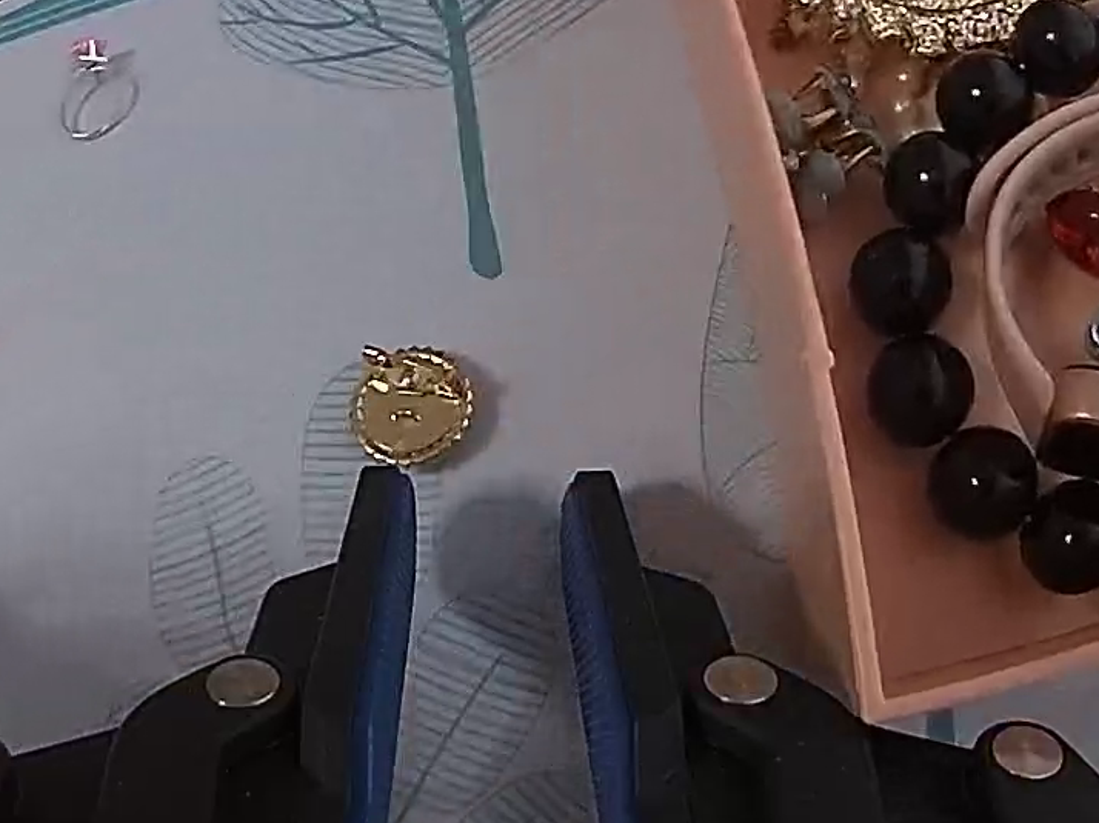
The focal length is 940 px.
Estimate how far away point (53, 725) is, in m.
0.14
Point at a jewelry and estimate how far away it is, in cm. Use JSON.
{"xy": [411, 406], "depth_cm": 14.4}
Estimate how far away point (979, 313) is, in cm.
12.5
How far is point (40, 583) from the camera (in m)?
0.15
